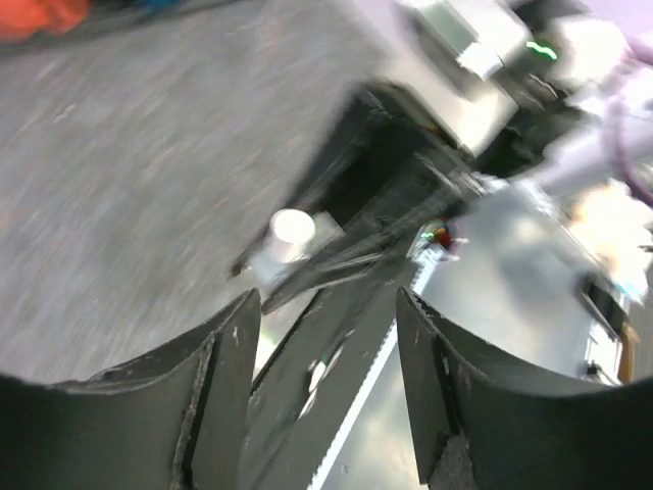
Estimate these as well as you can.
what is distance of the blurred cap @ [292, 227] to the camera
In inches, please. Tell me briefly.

From the lens, the blurred cap @ [292, 227] is about 6.7 in away.

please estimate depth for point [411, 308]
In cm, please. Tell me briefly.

In camera coordinates, point [411, 308] has a depth of 12.1 cm.

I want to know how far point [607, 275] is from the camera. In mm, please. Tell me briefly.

The estimated depth of point [607, 275] from the camera is 847 mm.

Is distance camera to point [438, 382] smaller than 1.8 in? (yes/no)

no

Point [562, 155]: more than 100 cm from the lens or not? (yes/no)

no

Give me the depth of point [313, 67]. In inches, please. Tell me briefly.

Relative to the camera, point [313, 67] sits at a depth of 24.7 in.

